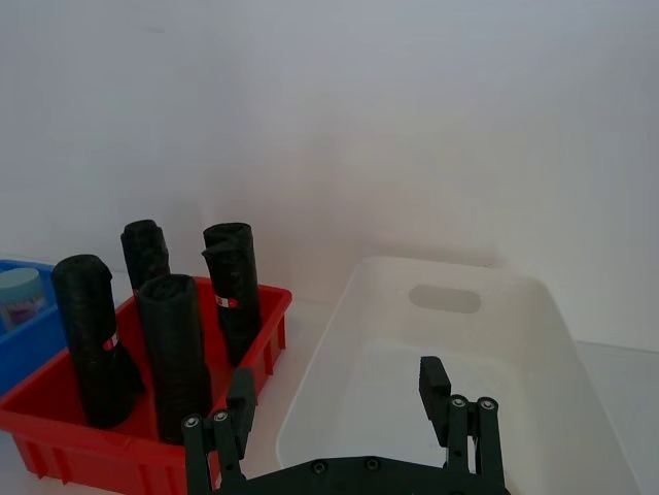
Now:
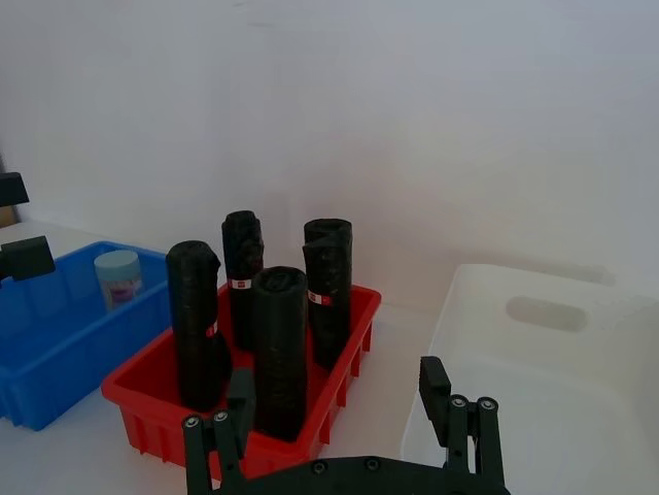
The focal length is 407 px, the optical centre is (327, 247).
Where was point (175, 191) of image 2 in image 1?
[82, 201]
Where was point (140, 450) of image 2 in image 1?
[38, 474]
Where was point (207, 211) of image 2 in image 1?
[118, 221]
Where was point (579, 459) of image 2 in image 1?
hidden
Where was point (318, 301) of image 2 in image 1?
[225, 305]
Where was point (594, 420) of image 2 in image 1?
[486, 391]
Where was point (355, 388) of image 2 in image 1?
[269, 386]
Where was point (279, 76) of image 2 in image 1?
[178, 81]
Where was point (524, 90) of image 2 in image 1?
[409, 90]
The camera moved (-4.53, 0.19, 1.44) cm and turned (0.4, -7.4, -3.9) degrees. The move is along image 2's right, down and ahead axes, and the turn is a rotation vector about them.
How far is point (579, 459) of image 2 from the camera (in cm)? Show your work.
Same point in image 1: hidden, so can't triangulate
Depth by eye ≈ 34.3 cm
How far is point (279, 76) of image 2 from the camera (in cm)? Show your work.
Same point in image 1: (178, 81)
Lens distortion: small
Without the rotation = (178, 81) rotated by (-0.4, 7.4, 3.9) degrees = (246, 83)
Disparity in x = 246 - 279 = -33 px
Pixels from centre = 246 - 327 = -81 px
Depth = (focal length · move right - pixels from centre · move ahead) / disparity = (407 · (-4.53) - (-81) · 1.44) / (-33) = (-1843.71 - (-116.64)) / (-33) = -1727.07 / (-33) = 52.3 cm
